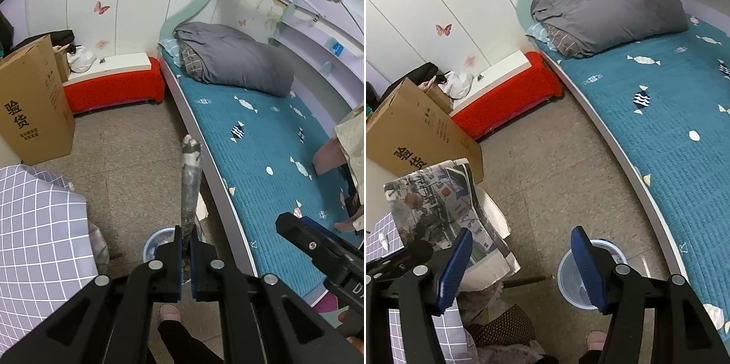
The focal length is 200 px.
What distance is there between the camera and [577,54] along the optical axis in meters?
0.872

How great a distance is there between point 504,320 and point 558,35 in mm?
1253

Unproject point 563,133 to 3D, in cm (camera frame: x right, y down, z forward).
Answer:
(10.5, -31.7, 129.6)

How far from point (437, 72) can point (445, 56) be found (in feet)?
0.506

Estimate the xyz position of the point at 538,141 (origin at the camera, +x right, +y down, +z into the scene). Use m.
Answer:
(-0.060, -0.273, 1.346)

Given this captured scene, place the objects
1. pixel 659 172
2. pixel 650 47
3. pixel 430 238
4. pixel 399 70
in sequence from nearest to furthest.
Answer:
pixel 430 238, pixel 659 172, pixel 650 47, pixel 399 70

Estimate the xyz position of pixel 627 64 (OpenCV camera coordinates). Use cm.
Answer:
(39.0, -53.9, 77.4)

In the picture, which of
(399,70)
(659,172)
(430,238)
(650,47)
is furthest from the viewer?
(399,70)

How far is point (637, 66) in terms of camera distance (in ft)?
2.450

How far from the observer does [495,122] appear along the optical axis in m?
1.424

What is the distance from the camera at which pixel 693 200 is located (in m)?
0.446

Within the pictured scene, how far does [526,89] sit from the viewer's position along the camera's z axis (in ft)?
4.231

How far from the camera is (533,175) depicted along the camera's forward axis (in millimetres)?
1236

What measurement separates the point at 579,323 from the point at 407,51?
203.4 centimetres

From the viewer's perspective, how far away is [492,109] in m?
1.330

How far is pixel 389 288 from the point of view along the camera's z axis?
0.186 ft

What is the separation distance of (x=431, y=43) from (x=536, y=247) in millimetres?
1573

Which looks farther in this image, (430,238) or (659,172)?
(659,172)

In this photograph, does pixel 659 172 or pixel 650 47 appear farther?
pixel 650 47

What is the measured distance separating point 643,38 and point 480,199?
1189 millimetres

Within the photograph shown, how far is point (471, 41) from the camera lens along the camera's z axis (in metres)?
1.162

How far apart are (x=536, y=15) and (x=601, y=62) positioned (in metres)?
0.624

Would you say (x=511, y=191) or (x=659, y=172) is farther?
(x=511, y=191)
